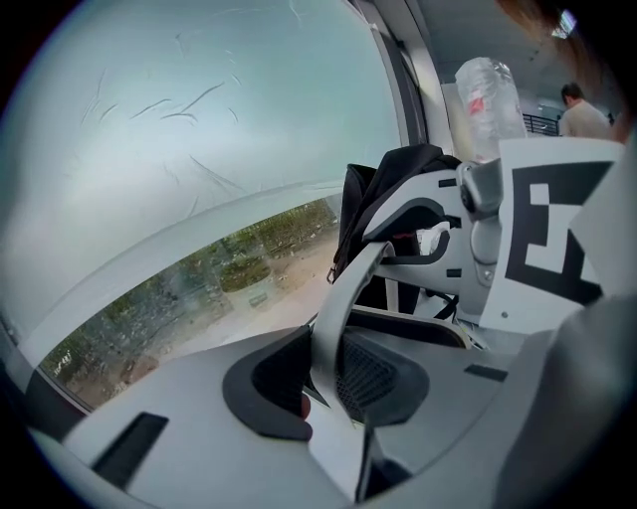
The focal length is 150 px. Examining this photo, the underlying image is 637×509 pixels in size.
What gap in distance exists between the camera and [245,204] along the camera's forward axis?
23.3cm

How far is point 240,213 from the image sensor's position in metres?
0.23

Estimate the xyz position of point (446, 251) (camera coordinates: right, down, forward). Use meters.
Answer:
(0.092, -0.002, 0.091)

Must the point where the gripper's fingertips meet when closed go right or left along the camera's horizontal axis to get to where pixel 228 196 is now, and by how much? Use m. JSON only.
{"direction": "left", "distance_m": 0.152}

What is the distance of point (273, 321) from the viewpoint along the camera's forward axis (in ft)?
1.61

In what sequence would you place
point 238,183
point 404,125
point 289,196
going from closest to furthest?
point 238,183
point 289,196
point 404,125

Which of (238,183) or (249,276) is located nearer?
(238,183)

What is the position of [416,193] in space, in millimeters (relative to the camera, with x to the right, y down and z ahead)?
(83, -51, 111)

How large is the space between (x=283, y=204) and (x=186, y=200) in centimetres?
16.9

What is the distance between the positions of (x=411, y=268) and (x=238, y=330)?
0.60m

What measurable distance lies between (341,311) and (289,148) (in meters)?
0.31

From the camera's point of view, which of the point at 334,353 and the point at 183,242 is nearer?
the point at 334,353

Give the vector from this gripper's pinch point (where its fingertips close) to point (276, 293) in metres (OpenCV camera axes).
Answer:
(-0.158, 0.087, 0.391)

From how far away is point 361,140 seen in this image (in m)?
0.45

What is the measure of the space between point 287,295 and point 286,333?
1.590 ft

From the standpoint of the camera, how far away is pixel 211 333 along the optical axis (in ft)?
1.65

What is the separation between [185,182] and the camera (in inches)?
6.26

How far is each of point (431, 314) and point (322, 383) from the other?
0.48m

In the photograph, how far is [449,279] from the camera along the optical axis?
0.09 m

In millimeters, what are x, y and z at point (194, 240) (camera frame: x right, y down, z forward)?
(-185, -20, 186)

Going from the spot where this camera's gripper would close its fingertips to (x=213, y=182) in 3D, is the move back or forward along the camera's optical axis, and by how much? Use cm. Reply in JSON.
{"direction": "forward", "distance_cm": 7.8}

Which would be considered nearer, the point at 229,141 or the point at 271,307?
the point at 229,141

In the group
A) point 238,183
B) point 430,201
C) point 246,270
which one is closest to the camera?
point 430,201

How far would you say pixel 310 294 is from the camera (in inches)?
24.01

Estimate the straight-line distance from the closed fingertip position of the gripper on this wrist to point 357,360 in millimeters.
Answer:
39

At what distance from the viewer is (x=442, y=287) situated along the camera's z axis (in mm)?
94

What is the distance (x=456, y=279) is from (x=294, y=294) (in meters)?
0.55
